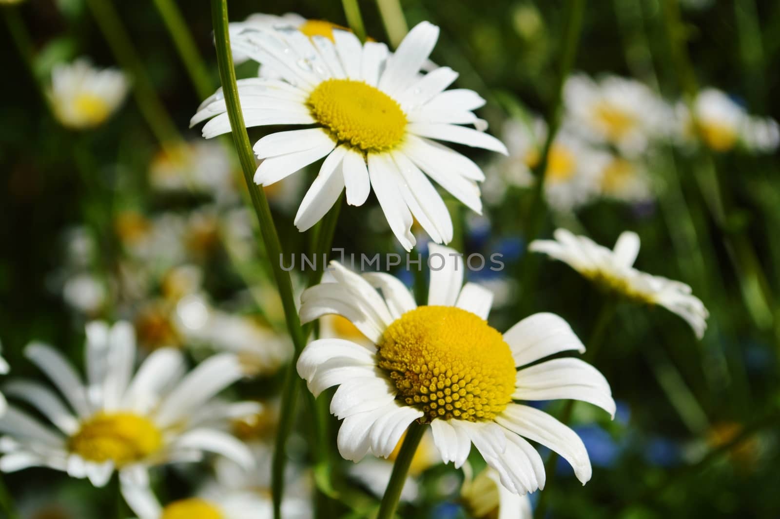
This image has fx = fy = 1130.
Operator: What's the distance from my viewpoint to the daisy flower @ 447,372? No need to be exact. Use a full sentence.
Robot: From the look of it, the daisy flower @ 447,372 is 16 centimetres from the camera.
Operator: camera to the white daisy petal @ 565,383 distance pls
No need to be exact. Use a full sentence.
Robot: The white daisy petal @ 565,383 appears at a camera distance of 16 centimetres.
Operator: Please tell me the depth of the spot at pixel 345,390 as seen from the camera. No need to be exact. Use a full sentence.
Robot: In this image, the depth of the spot at pixel 345,390 is roughly 15 centimetres.
Operator: how about the yellow pollen disc @ 448,364, is it farther than 37 centimetres from the camera
(yes/no)
Robot: No.
Operator: Where along the depth axis is the spot at pixel 443,184, counting from the camera? No need to be exact. Use a full sentence.
Robot: Seen from the camera, the spot at pixel 443,184 lies at a depth of 16 centimetres.
